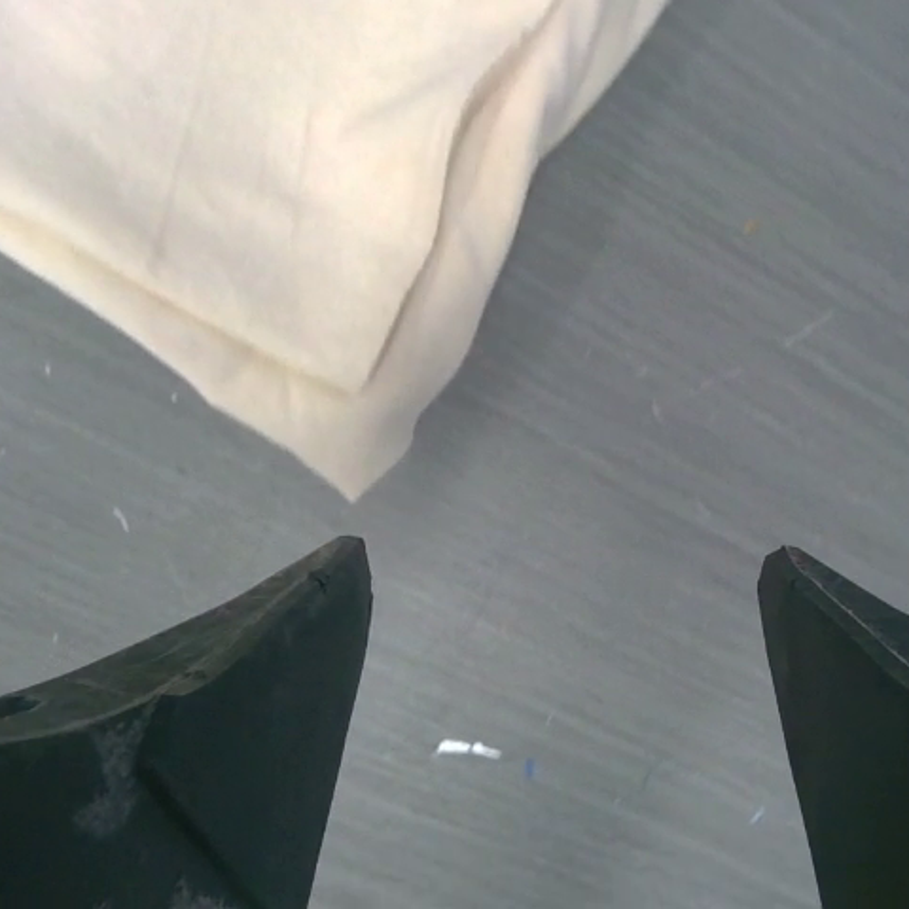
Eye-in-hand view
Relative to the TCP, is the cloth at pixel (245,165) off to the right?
No
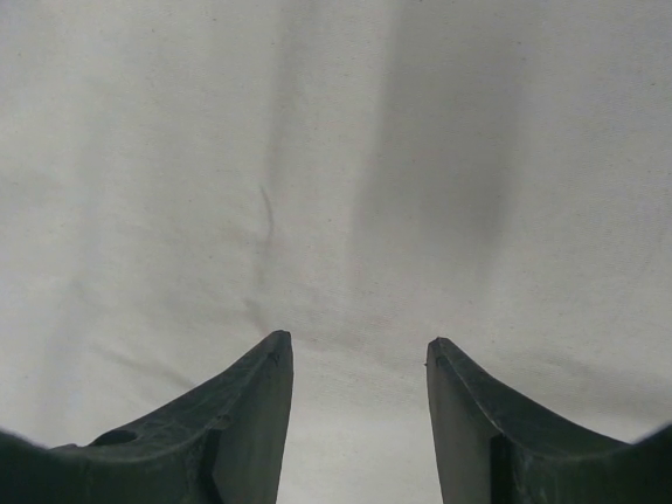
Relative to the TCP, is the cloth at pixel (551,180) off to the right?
Yes
